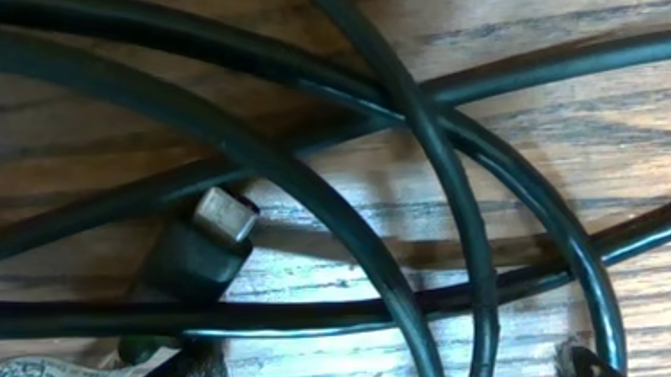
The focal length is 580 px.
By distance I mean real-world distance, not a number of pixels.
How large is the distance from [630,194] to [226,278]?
0.066 meters

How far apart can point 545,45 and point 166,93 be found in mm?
51

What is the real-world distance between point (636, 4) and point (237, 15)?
0.054 meters

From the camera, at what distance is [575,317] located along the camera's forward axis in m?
0.104

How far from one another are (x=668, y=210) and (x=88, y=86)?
8.8 centimetres

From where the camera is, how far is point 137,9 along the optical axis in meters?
0.071

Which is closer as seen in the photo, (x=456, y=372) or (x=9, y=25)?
(x=9, y=25)

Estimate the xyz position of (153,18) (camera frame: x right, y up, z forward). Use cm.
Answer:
(-2.1, 2.0, 7.1)

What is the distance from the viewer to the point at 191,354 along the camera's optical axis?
0.087 m

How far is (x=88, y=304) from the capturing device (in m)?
0.093

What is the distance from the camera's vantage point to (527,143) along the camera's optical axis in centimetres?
8.6

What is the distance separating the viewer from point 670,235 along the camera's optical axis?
9.1 centimetres

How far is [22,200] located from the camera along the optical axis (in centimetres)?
8.8

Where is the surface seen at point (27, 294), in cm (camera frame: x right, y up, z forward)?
(-4.8, -1.6, 9.6)

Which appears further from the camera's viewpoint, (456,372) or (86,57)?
(456,372)

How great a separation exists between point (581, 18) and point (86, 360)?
0.096 m

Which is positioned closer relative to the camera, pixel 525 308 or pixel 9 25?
pixel 9 25

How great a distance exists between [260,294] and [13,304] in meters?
0.036

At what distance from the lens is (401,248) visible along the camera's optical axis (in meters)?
0.095

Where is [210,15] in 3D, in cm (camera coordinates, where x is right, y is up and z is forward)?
(-1.6, 2.2, 7.5)

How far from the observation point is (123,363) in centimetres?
9.5
